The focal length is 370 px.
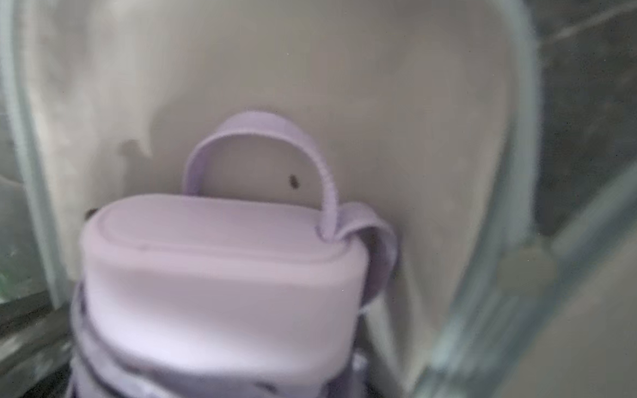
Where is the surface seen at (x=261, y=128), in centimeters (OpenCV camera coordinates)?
(-1.1, -1.3, 7.0)

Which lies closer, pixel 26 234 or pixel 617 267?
pixel 617 267

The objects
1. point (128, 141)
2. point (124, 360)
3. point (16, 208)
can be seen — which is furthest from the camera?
point (16, 208)

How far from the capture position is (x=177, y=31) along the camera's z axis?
6.6 cm

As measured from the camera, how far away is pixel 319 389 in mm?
68

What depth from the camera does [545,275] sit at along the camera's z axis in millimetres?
85

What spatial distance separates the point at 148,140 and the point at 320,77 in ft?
0.138

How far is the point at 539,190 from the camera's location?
7.6 cm

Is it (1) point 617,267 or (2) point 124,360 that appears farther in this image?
(1) point 617,267

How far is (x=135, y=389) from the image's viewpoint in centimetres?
5.9

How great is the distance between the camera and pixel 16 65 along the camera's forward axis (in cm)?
7.5

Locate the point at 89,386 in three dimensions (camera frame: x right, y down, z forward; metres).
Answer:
(-0.041, 0.032, 0.059)

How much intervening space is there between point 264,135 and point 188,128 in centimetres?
1.9

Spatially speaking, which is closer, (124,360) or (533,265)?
(124,360)

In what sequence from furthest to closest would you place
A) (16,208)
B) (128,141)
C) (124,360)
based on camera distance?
(16,208) → (128,141) → (124,360)

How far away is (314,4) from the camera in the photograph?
0.202 feet

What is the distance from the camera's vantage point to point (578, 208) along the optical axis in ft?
0.255

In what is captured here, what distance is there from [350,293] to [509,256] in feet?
0.113

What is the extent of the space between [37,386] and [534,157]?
116 millimetres

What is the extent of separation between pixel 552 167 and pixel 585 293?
2.8 cm

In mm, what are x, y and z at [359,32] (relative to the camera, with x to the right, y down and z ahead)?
(6, -26, 63)

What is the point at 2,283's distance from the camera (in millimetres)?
127

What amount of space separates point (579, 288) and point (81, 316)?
0.316 ft
